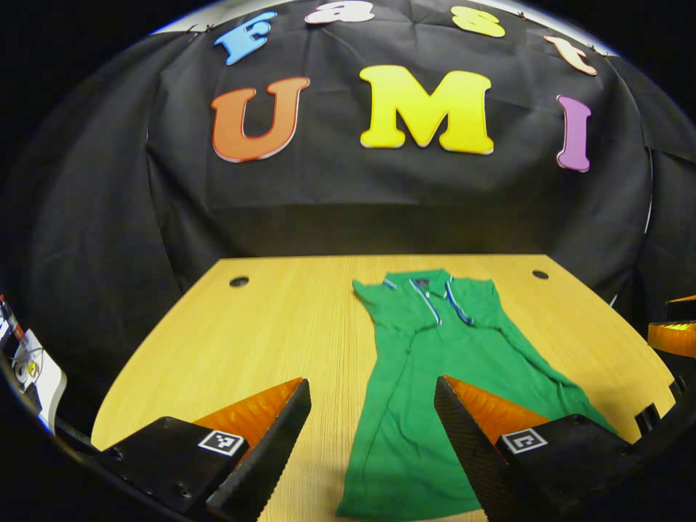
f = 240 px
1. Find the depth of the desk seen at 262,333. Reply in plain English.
The scene depth at the desk seen at 262,333 is 37.9 centimeters.
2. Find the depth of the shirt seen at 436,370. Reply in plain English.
The scene depth at the shirt seen at 436,370 is 27.6 centimeters.
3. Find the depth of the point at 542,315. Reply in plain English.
The scene depth at the point at 542,315 is 33.6 centimeters.
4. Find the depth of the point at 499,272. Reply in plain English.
The scene depth at the point at 499,272 is 51.3 centimeters.
